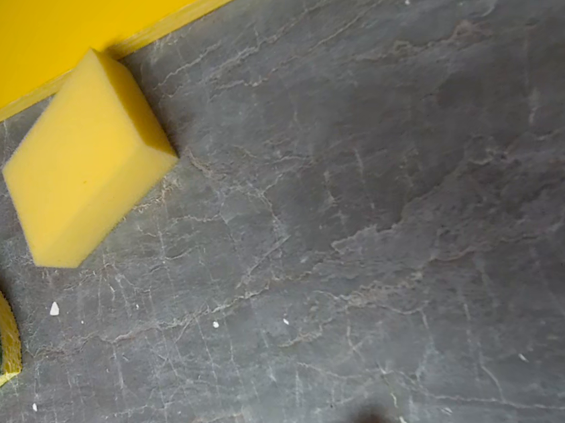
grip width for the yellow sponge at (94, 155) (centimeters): 10.0
